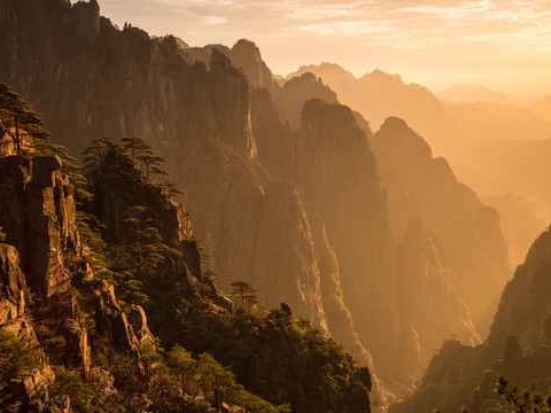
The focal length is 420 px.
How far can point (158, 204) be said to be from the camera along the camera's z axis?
46.3 m

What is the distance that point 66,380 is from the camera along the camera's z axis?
23.2 metres

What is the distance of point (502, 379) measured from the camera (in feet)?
72.2

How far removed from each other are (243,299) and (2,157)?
3091 centimetres

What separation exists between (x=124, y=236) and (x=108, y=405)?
66.5 feet

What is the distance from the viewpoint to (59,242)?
94.0 ft

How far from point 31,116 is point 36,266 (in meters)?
13.5

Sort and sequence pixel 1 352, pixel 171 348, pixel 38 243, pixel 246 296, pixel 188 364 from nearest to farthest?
pixel 1 352, pixel 38 243, pixel 188 364, pixel 171 348, pixel 246 296

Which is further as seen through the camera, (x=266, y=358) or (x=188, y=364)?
(x=266, y=358)

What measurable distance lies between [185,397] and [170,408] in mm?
1583

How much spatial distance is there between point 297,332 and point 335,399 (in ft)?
26.7

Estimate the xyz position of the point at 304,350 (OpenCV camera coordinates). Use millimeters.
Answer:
(3249, 15809, 45579)

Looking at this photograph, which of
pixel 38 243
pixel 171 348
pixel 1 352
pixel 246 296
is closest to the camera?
pixel 1 352

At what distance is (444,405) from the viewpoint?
7336cm

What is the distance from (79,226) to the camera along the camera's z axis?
119 ft

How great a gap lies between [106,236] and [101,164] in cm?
814

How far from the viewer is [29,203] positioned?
27806mm

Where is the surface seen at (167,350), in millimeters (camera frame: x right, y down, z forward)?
(-9787, 13063, 38325)

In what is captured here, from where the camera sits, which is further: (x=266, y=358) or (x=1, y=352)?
(x=266, y=358)

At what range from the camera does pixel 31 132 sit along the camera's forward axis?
3546cm

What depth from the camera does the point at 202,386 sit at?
108ft

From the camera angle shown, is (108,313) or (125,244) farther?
(125,244)

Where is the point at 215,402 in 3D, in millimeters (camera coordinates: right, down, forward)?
(-4650, 15219, 32669)
